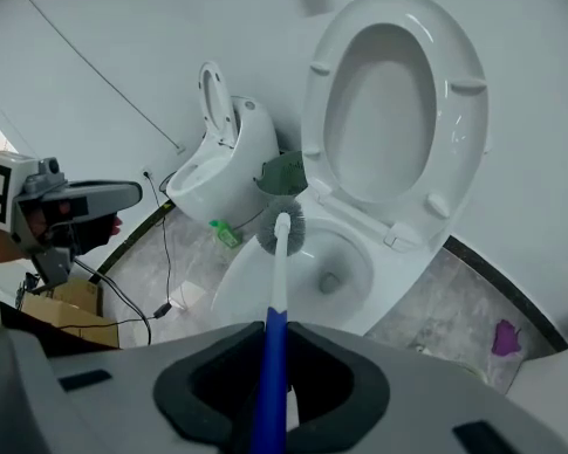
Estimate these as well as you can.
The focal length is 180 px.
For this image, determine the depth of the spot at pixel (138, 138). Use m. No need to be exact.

1.04 meters

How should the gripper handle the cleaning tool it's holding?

Keep a firm grip on the handle and scrub gently with the bristles inside the bowl.

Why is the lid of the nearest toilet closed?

It isn't closed; it's raised.

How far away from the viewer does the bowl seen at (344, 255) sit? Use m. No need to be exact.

0.53 meters

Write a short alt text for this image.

A gripper holds a brush over an open toilet, with a second toilet in the background.

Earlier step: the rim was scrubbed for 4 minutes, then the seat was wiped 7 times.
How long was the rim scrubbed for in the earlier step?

4 minutes

